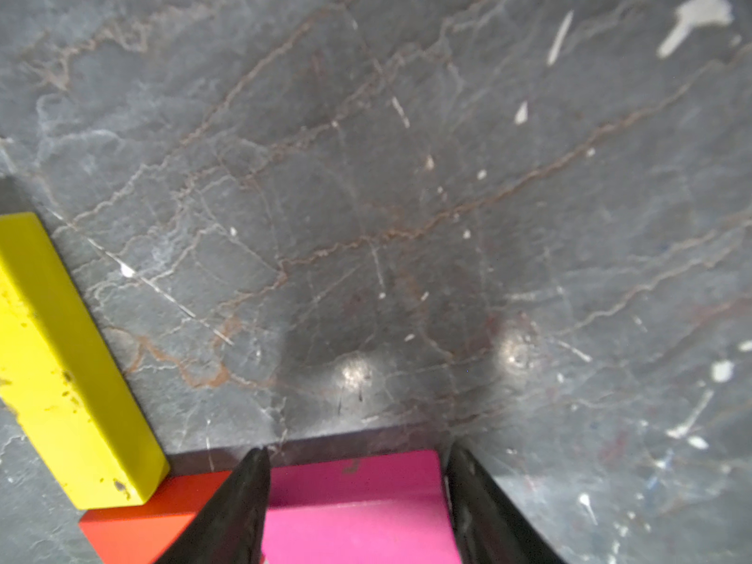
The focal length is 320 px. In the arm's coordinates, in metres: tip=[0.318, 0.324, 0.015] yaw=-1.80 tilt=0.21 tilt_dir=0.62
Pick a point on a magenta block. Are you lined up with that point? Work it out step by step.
Magenta block: pixel (356, 507)
Going straight down, the gripper lands at: (367, 462)
Gap right in the picture ≈ -0.001 m
Gap up in the picture ≈ -0.005 m
Picture right, in the arm's axes = (cos(yaw), sin(yaw)) = (cos(-1.80), sin(-1.80)) = (-0.227, -0.974)
Picture up, in the arm's axes = (-sin(yaw), cos(yaw)) = (0.974, -0.227)
Move = gap right · picture right + gap up · picture up = -0.001 · (-0.227, -0.974) + (-0.005) · (0.974, -0.227) = (-0.005, 0.002) m
Target = tip + move = (0.318, 0.324) + (-0.005, 0.002) = (0.313, 0.326) m
Distance to move = √((-0.005)² + 0.002²) = 0.005 m
Lined up (within 0.02 m)? 0.005 < 0.02, so yes
